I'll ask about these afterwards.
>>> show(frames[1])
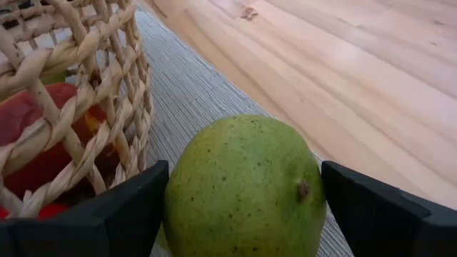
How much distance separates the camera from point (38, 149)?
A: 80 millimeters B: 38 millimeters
A: 80 millimeters
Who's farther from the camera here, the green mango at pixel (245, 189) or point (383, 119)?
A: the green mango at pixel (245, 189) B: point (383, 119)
B: point (383, 119)
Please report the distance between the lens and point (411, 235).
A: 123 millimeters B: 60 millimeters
B: 60 millimeters
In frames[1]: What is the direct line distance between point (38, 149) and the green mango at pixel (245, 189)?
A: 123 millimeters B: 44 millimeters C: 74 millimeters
C: 74 millimeters
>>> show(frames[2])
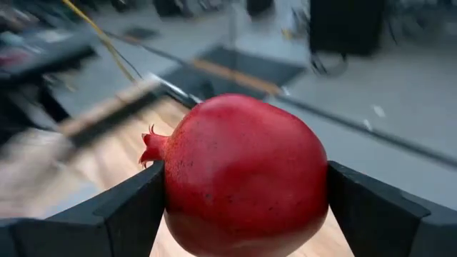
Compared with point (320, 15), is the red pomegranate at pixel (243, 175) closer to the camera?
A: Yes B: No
A: Yes
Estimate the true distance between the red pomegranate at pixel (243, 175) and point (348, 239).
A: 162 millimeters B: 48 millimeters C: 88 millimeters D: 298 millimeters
B: 48 millimeters
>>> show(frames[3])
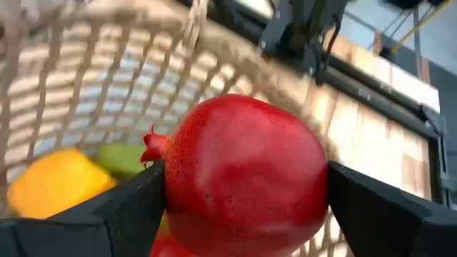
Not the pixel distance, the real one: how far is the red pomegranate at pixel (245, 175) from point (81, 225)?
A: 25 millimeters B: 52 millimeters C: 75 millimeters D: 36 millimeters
B: 52 millimeters
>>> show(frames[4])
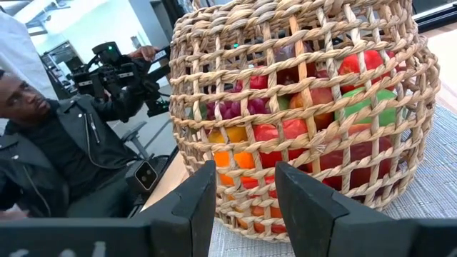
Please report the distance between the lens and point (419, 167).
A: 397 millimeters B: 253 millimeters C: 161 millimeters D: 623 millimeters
B: 253 millimeters
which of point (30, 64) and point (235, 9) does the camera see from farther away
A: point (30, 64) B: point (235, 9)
A: point (30, 64)
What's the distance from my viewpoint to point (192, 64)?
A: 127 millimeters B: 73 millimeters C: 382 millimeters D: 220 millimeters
D: 220 millimeters
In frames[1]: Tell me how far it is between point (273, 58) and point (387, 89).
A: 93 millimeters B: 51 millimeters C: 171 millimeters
A: 93 millimeters
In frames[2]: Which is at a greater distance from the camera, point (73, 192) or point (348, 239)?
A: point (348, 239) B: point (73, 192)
B: point (73, 192)
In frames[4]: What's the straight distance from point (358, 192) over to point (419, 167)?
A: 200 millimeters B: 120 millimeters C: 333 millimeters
B: 120 millimeters
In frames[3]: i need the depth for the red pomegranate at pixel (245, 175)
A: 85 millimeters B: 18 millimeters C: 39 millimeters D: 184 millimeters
A: 85 millimeters
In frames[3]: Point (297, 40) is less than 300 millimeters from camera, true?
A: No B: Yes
A: No
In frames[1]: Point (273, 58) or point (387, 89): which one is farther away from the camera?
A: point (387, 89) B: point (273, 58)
B: point (273, 58)
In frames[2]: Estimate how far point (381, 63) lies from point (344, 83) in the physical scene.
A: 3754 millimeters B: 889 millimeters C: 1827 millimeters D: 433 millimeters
D: 433 millimeters
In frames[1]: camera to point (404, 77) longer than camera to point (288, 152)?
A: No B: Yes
B: Yes
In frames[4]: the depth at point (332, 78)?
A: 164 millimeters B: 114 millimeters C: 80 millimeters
A: 164 millimeters
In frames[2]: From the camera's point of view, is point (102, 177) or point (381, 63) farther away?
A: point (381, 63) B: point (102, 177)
A: point (381, 63)
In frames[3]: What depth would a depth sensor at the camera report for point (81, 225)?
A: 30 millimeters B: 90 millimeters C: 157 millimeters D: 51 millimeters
D: 51 millimeters
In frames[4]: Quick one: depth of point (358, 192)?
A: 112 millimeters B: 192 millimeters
B: 192 millimeters
